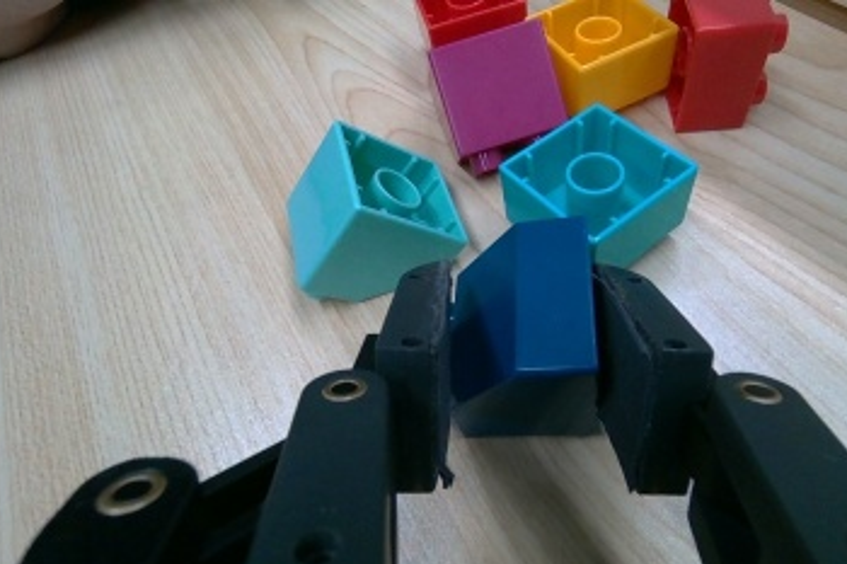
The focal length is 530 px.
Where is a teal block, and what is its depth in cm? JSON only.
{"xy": [378, 226], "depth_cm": 11.4}
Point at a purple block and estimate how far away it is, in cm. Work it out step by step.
Location: (494, 78)
Endpoints: (445, 115), (554, 82)
Size in the image = √((554 − 445)² + (115 − 82)²) = 114 px
Real size ≈ 3.0 cm
Depth = focal length × real size / size in the image = 530 × 3.0 / 114 = 13.9 cm
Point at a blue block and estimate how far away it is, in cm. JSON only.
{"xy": [598, 173], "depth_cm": 11.8}
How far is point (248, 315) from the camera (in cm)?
13.8
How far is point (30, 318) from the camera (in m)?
0.148
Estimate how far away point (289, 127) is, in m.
0.180
